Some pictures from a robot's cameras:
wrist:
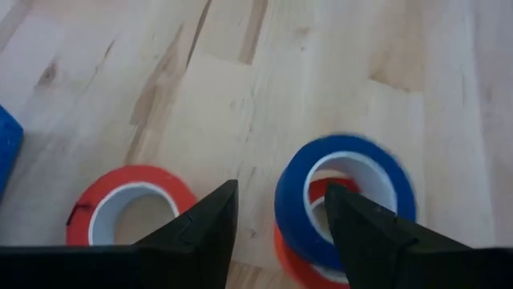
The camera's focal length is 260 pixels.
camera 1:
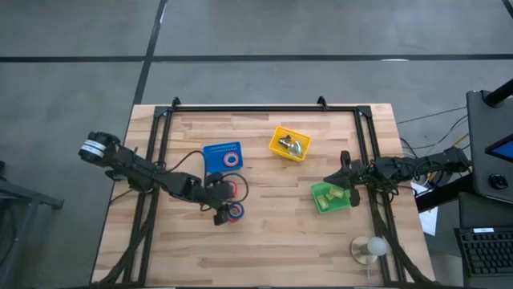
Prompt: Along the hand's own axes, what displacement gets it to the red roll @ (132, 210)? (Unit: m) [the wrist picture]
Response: 0.083 m left, 0.029 m down, 0.030 m forward

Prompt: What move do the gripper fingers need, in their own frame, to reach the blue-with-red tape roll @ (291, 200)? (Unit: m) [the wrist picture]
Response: 0.006 m right, 0.013 m down, 0.014 m forward

